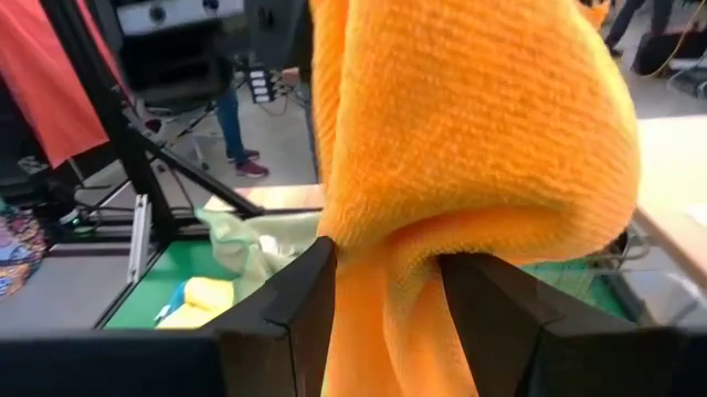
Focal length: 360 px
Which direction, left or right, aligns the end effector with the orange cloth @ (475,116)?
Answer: right
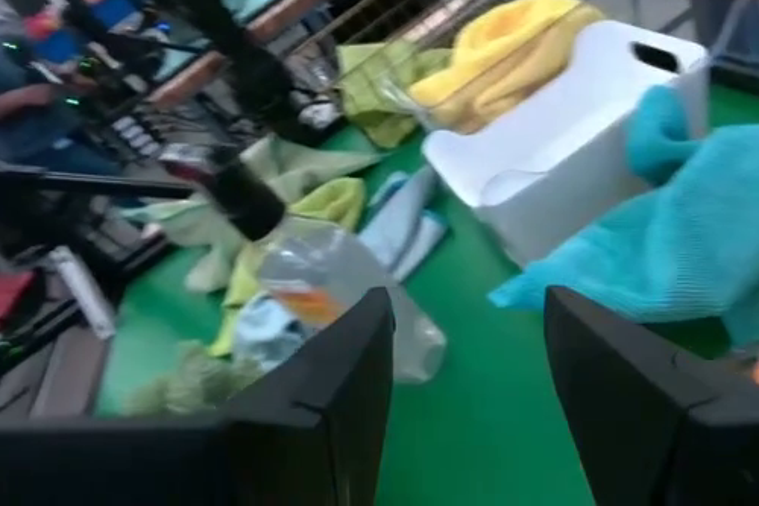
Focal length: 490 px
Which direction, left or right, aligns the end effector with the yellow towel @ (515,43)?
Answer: right
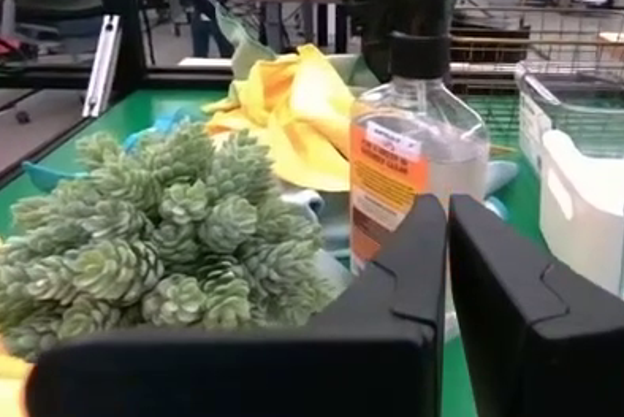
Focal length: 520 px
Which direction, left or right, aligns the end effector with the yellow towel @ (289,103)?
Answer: left
